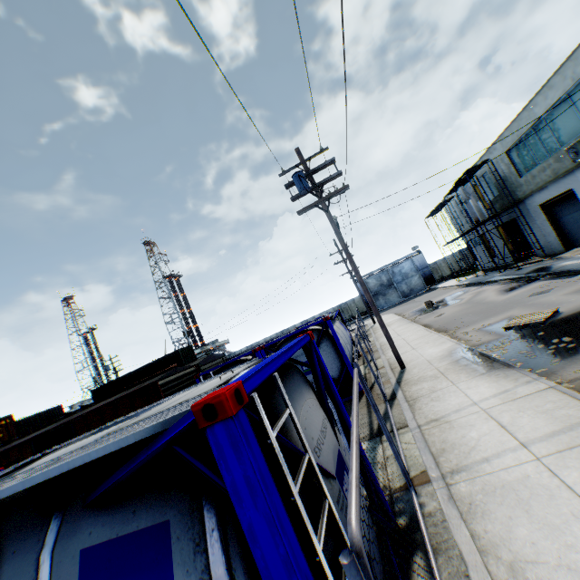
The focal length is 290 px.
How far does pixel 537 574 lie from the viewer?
2854 millimetres

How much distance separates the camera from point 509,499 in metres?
3.77

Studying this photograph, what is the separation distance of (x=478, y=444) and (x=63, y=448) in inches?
255

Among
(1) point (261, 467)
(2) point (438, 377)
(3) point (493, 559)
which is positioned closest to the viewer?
(1) point (261, 467)

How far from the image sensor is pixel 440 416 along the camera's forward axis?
654 centimetres

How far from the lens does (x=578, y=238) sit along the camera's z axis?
20.2m

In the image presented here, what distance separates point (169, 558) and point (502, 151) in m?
30.0

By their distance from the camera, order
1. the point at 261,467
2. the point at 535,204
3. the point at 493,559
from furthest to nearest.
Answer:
the point at 535,204 → the point at 493,559 → the point at 261,467

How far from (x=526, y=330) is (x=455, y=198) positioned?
28598mm

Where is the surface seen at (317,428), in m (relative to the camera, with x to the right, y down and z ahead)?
(0.27, 1.35, 2.84)

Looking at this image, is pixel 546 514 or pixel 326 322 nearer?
pixel 546 514

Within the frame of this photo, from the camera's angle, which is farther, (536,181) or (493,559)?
(536,181)

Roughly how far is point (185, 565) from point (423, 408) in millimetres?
6970

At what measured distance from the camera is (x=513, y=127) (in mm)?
20578

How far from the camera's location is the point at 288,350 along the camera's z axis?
296cm

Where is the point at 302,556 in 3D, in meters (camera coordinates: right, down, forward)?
(0.06, 1.42, 1.54)

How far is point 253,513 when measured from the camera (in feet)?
4.90

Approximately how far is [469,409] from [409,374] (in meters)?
3.92

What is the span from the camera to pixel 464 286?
95.4 ft

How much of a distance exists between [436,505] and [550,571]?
1.48m

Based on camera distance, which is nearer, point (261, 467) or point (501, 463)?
point (261, 467)

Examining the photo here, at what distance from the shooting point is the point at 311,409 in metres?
3.03

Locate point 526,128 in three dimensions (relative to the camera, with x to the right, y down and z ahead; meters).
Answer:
(15.94, -10.88, 19.50)
